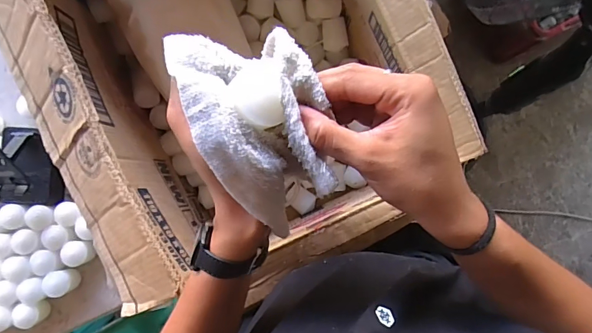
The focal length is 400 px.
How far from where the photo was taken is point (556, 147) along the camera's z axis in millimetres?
1459

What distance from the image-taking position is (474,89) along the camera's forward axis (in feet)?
5.177

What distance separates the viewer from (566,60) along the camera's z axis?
2.122ft

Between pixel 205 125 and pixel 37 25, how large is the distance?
271 mm

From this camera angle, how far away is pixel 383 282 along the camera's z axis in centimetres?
32.1

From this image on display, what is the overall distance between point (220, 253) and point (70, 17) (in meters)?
0.383

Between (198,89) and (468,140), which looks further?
(468,140)

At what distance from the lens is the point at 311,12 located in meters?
0.591

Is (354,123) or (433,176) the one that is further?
(354,123)

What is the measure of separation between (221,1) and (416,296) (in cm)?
45.0

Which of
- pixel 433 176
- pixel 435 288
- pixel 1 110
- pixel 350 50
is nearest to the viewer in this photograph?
pixel 433 176

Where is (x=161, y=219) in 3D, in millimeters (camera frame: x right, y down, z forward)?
(-153, 62, 470)

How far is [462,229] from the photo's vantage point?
244mm

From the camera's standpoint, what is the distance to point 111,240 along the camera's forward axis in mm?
426

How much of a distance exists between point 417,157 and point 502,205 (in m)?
1.421

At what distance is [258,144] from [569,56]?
0.645 m

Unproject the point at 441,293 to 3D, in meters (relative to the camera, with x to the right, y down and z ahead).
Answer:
(0.132, 0.115, 0.345)

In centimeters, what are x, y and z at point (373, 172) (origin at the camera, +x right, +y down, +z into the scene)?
(4.7, 0.4, 23.7)

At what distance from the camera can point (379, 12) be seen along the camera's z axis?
1.482 ft

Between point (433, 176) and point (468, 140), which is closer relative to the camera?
point (433, 176)

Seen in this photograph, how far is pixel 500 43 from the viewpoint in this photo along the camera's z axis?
1439 mm

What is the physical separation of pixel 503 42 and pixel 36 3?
58.56 inches

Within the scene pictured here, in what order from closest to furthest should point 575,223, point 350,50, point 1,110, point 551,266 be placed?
point 551,266 → point 350,50 → point 1,110 → point 575,223
